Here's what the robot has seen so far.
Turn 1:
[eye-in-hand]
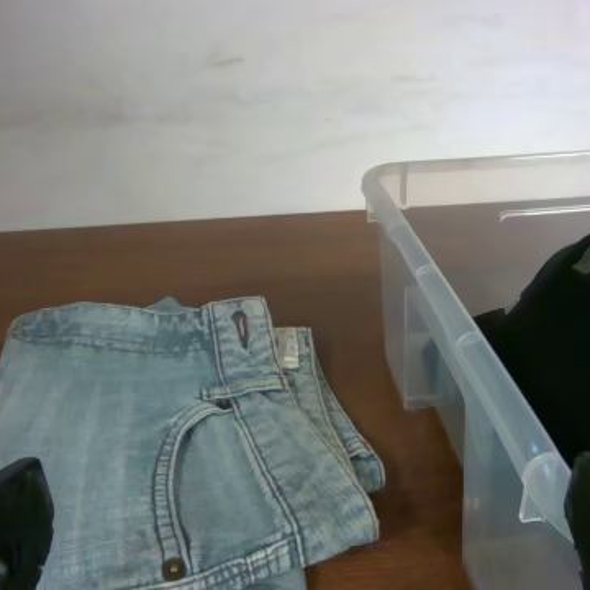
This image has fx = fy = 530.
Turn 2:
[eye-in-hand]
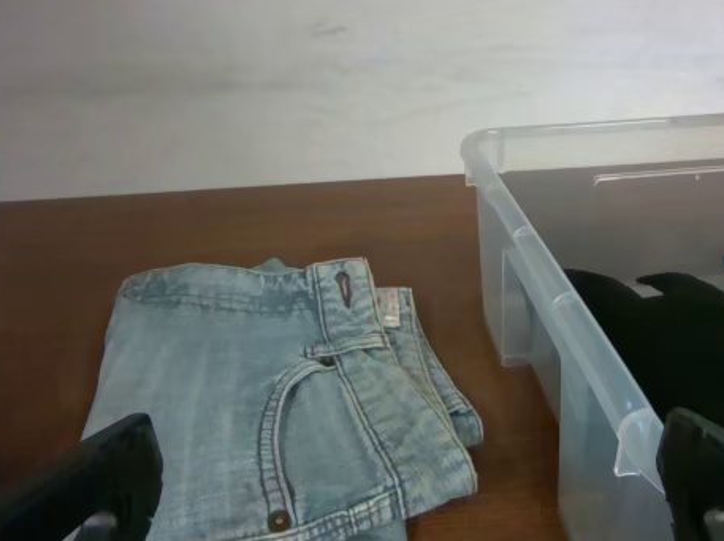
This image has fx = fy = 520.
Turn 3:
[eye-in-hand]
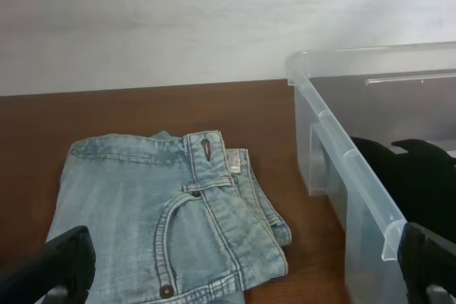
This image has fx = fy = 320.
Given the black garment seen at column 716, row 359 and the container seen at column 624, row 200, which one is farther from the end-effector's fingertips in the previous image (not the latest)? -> The container.
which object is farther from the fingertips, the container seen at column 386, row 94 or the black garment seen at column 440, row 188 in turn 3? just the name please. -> The container.
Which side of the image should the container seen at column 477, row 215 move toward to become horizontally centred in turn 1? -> Left.
